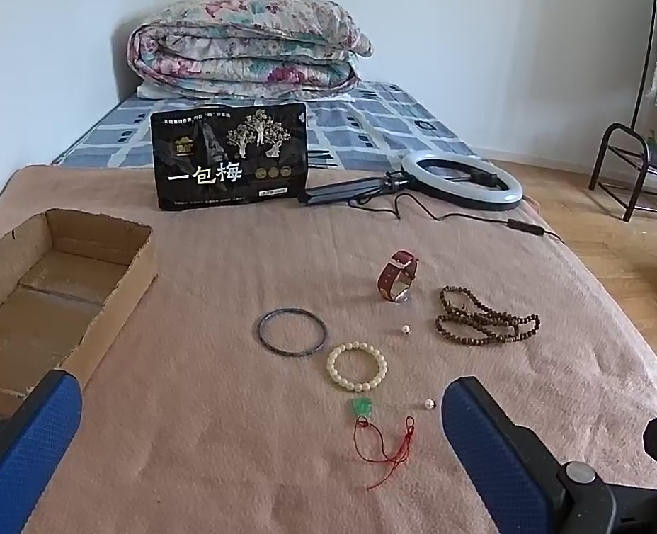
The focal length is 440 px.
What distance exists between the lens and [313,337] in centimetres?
44.1

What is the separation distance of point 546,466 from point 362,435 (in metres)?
0.292

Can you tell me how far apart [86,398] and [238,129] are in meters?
0.433

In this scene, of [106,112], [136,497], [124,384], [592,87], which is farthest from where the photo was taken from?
[592,87]

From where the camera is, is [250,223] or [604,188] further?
[604,188]

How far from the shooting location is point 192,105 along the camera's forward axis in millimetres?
1161

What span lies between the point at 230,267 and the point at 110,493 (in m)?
0.310

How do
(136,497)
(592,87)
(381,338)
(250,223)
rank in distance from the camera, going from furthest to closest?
(592,87), (250,223), (381,338), (136,497)

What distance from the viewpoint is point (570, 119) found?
6.387ft

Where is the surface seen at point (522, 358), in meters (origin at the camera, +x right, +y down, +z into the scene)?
(0.220, 0.101, 0.449)

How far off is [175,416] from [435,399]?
0.235 meters

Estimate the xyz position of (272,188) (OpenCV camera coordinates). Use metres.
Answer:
(-0.086, -0.123, 0.668)

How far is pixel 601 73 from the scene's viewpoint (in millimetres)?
1804

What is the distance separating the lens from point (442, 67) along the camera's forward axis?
68.72 inches

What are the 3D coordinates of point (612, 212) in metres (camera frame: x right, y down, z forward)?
(1.361, -0.235, 1.742)

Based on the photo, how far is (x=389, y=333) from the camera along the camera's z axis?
46.0cm

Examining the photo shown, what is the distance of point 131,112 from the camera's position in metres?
1.078

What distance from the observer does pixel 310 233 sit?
2.007 feet

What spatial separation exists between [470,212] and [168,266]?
1.661ft

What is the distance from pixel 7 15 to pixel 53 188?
0.343m

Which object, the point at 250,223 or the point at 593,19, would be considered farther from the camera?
the point at 593,19

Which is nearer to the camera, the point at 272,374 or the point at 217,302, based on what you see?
the point at 272,374

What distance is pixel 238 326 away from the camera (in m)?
0.439
